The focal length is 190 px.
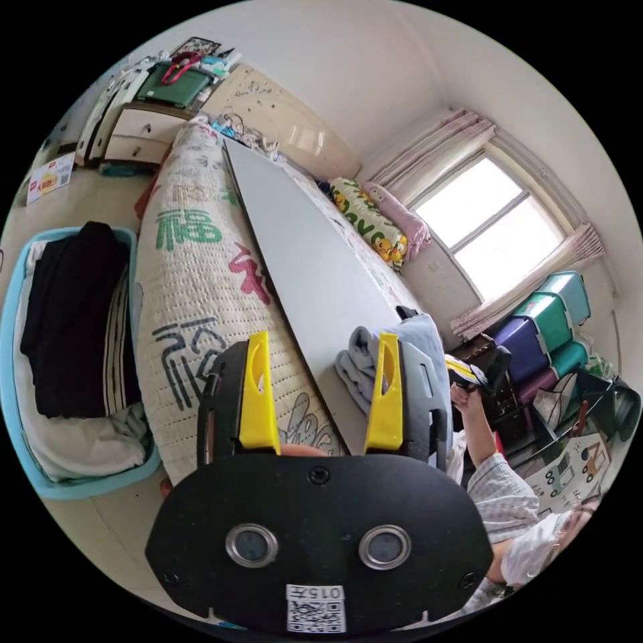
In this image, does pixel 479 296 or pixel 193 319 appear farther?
pixel 479 296

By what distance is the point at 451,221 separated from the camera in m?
2.008

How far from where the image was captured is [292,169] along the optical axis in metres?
1.492

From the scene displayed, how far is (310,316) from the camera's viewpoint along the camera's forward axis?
0.290 meters

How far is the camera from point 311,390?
225 millimetres

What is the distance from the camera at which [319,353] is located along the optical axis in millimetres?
258

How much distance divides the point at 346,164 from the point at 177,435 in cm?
324.7

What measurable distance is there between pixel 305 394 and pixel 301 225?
1.667 ft

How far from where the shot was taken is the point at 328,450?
0.623 feet

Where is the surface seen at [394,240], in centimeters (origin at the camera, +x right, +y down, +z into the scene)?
(68.2, -84.7, 161.8)

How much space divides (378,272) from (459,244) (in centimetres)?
194.1

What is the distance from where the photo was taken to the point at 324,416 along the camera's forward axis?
8.46 inches

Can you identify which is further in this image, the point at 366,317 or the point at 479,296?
the point at 479,296

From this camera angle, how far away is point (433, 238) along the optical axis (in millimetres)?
2038

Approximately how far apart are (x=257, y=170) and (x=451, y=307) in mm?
2385

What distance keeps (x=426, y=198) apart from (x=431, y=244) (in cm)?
83.2

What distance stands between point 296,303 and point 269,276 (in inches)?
2.66

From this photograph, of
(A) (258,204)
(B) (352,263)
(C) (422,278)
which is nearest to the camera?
(A) (258,204)

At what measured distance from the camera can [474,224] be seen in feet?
5.936

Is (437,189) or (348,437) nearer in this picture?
(348,437)

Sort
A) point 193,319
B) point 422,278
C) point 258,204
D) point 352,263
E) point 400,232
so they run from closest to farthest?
point 193,319
point 258,204
point 352,263
point 400,232
point 422,278

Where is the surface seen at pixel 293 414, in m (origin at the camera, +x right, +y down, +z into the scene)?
(-0.032, 0.091, 0.189)

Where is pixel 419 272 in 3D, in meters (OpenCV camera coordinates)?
(1.257, -0.746, 2.220)
